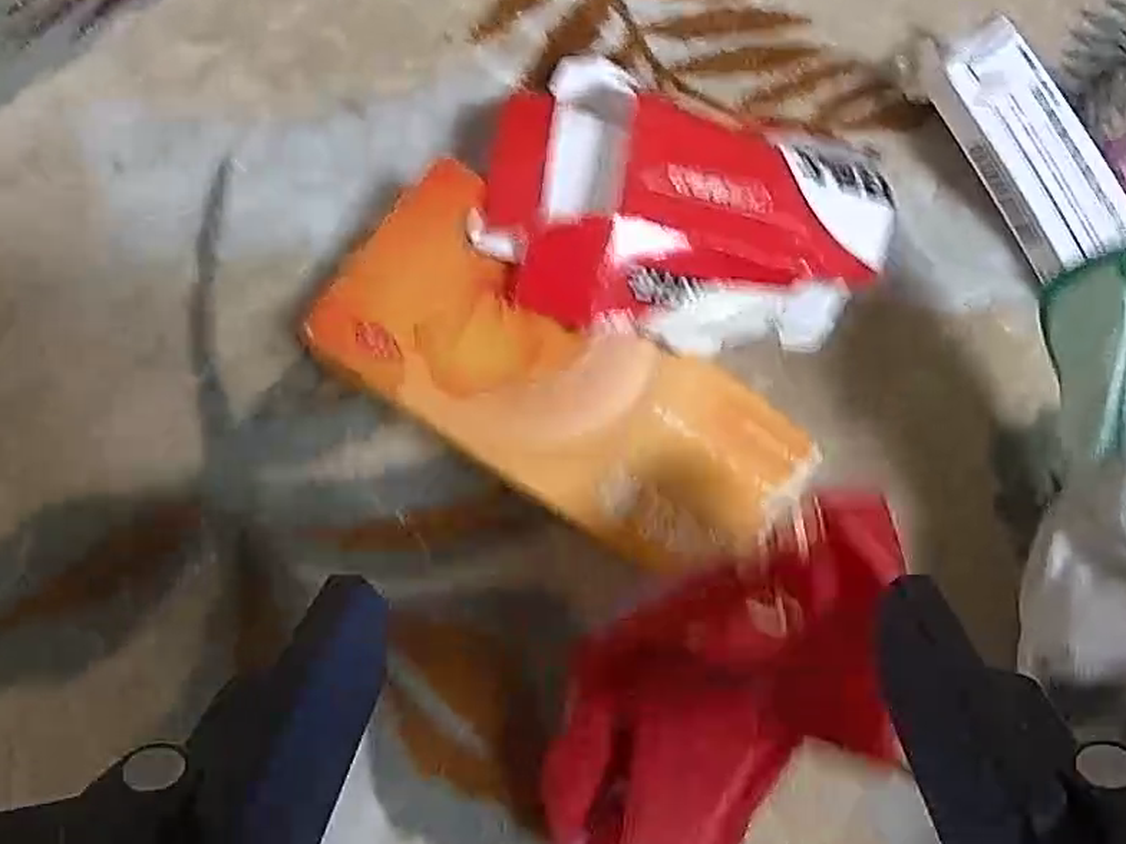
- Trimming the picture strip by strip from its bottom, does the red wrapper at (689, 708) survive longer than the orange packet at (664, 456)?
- no
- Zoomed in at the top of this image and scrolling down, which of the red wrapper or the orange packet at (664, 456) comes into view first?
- the orange packet
